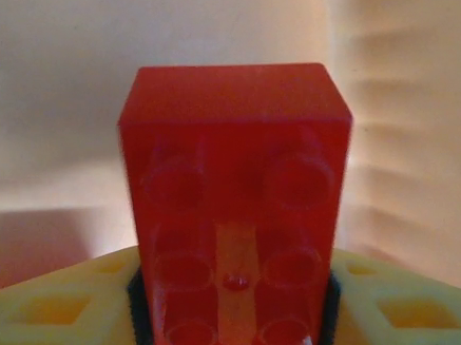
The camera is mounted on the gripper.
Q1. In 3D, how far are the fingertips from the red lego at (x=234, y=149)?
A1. About 4.6 cm straight-line.

